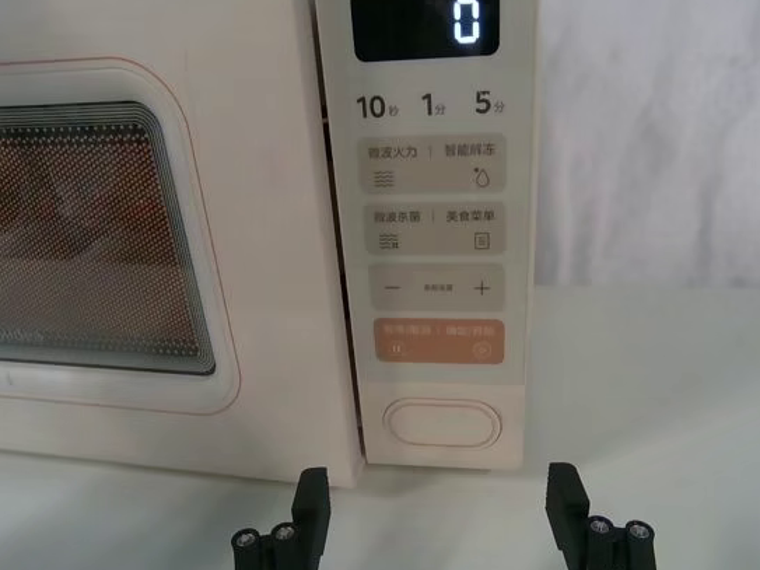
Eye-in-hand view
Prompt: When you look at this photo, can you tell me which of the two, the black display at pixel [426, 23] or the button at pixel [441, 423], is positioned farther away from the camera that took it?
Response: The button, it's more distant.

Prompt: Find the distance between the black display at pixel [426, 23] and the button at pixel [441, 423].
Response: The distance is about 17.4 centimetres.

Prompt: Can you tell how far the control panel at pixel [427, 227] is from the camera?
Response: Looks like 22.6 centimetres.

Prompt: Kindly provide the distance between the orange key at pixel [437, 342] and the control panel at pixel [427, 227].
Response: ~5.3 centimetres

